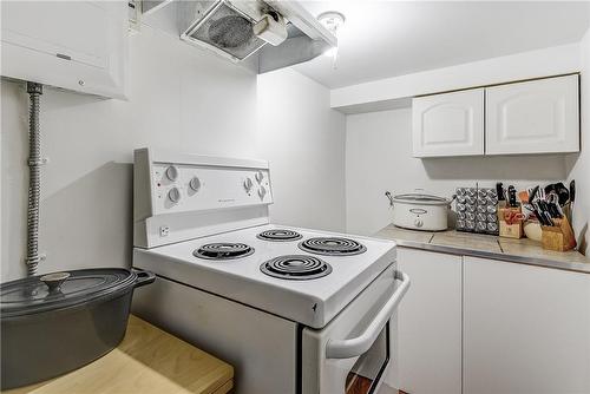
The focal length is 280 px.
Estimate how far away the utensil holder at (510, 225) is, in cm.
169.6
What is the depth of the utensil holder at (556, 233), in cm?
140.2
